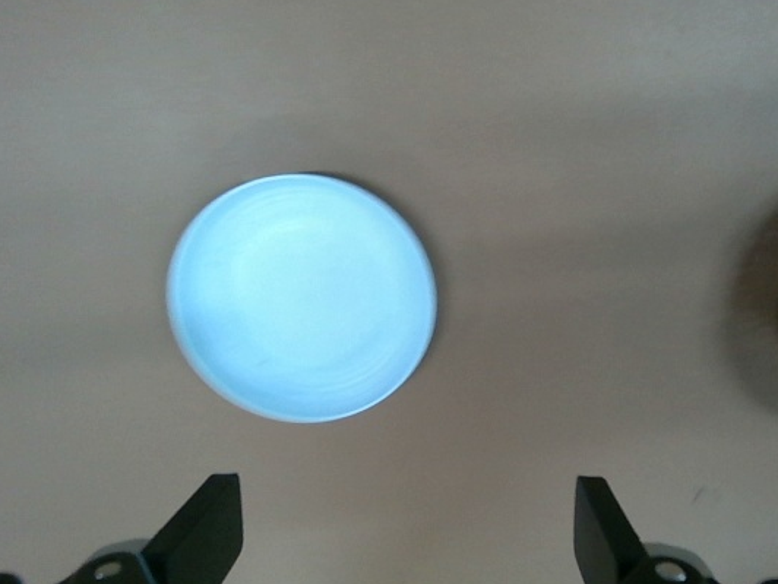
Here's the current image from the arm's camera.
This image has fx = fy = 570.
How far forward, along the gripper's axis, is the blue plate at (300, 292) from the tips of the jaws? About 29 cm.
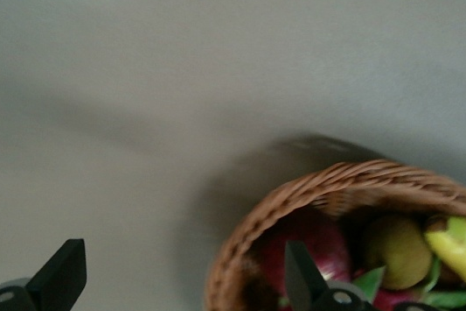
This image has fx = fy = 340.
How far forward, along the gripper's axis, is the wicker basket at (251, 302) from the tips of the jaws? About 14 cm.
